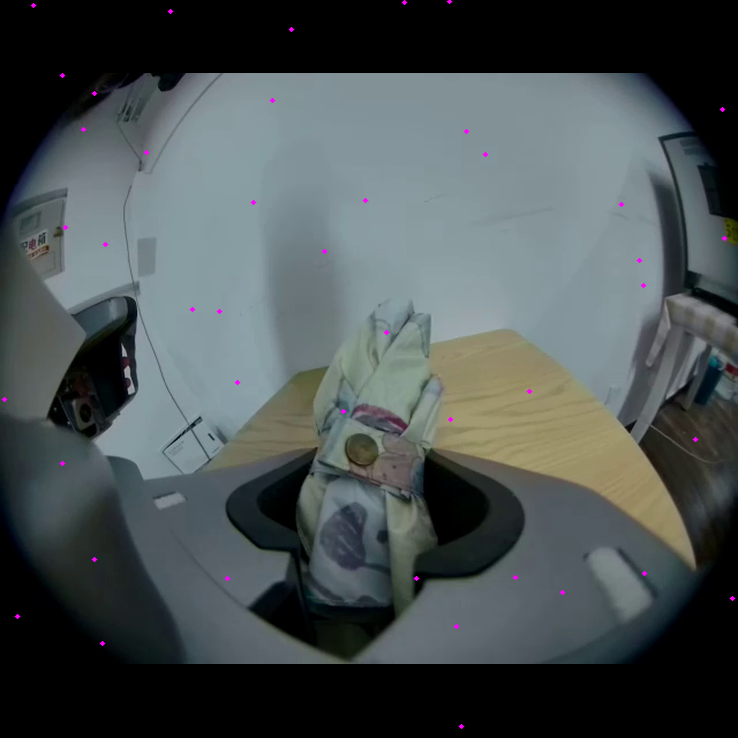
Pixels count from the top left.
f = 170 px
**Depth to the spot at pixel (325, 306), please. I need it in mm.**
The estimated depth of the spot at pixel (325, 306) from the camera is 409 mm.

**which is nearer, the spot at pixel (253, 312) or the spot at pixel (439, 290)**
The nearer to the camera, of the spot at pixel (253, 312) and the spot at pixel (439, 290), is the spot at pixel (439, 290).

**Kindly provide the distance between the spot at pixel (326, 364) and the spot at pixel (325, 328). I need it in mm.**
Measured point to point, the spot at pixel (326, 364) and the spot at pixel (325, 328) are 107 mm apart.

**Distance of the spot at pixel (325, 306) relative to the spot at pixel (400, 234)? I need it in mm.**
The spot at pixel (400, 234) and the spot at pixel (325, 306) are 236 mm apart.

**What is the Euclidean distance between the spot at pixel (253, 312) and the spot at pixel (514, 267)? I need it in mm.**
Going straight from the spot at pixel (253, 312) to the spot at pixel (514, 267) covers 686 mm.

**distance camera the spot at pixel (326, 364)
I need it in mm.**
The distance from the camera to the spot at pixel (326, 364) is 490 mm.

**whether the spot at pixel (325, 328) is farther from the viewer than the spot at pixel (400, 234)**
yes

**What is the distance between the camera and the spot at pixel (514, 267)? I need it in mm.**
The depth of the spot at pixel (514, 267) is 268 mm.

